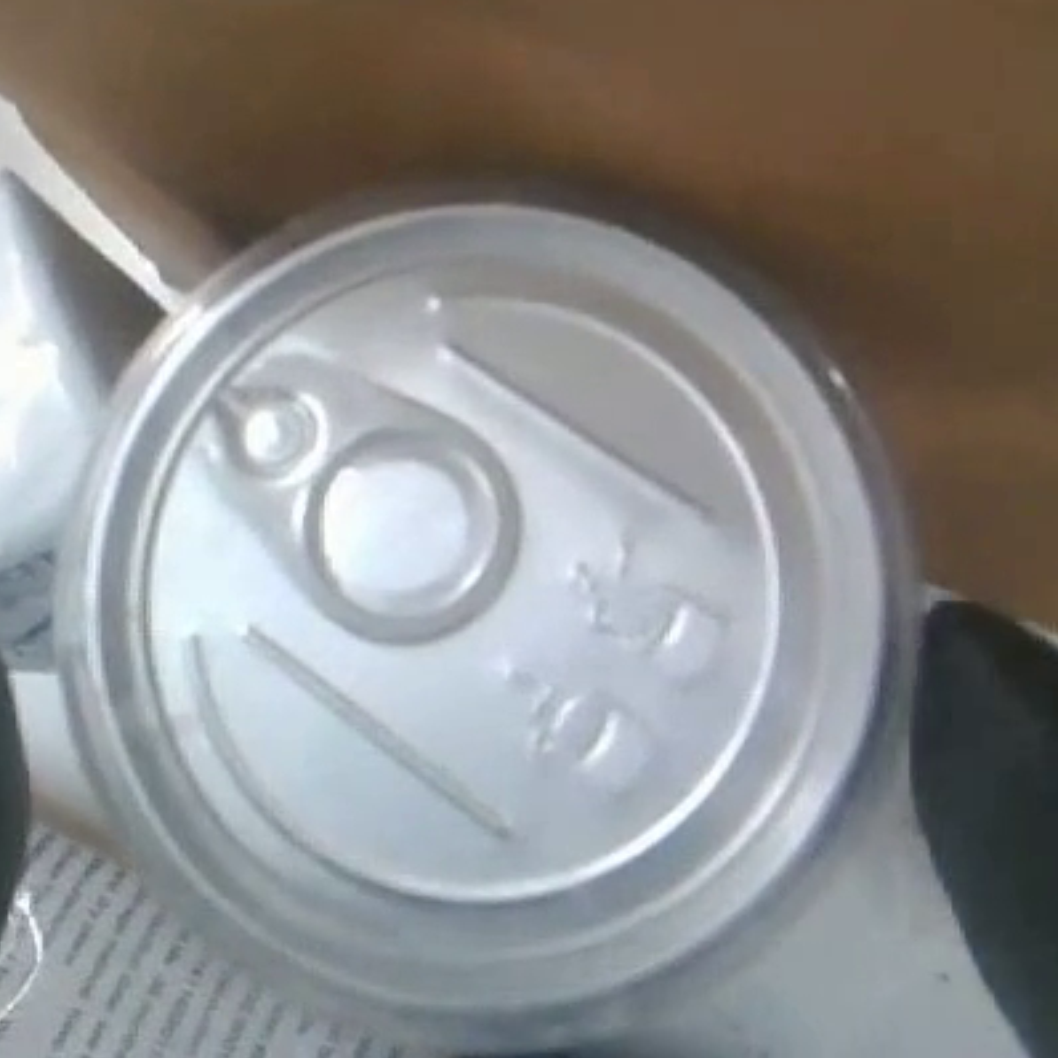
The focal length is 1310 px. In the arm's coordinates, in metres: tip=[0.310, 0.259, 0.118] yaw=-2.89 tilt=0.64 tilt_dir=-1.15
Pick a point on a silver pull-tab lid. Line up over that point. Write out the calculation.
Silver pull-tab lid: at (469, 618)
Going straight down, the gripper lands at: (455, 744)
Error right in the picture ≈ 0.002 m
Error up in the picture ≈ 0.010 m
Picture right, in the arm's axes = (cos(yaw), sin(yaw)) = (cos(-2.89), sin(-2.89)) = (-0.969, -0.249)
Picture up, in the arm's axes = (-sin(yaw), cos(yaw)) = (0.249, -0.969)
Move = error right × picture right + error up × picture up = 0.002 × (-0.969, -0.249) + 0.010 × (0.249, -0.969) = (0.001, -0.010) m
Target = tip + move = (0.310, 0.259) + (0.001, -0.010) = (0.311, 0.249) m
Distance to move = √(0.001² + (-0.010)²) = 0.010 m
Already lined up (within 0.02 m)? 0.010 < 0.02, so yes
